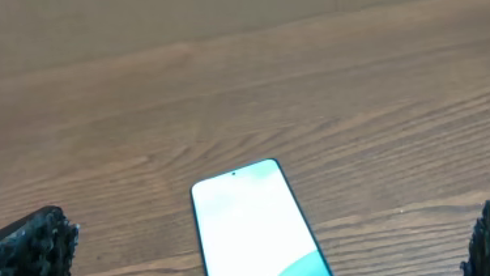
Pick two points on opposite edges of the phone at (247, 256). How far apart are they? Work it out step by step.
Real size: about 7.5 cm
Edges: (204, 271), (313, 235)
Size in pixels = sqrt((313 - 204)^2 + (271 - 235)^2) = 115 px
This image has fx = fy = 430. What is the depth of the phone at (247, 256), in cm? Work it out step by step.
Distance from the camera = focal length * real size / size in pixels = 430 * 7.5 / 115 = 28.0 cm
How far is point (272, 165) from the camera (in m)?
0.352
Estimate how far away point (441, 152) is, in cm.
34.9
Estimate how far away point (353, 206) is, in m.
0.316
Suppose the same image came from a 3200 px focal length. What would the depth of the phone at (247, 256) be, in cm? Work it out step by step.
Distance from the camera = focal length * real size / size in pixels = 3200 * 7.5 / 115 = 208.7 cm
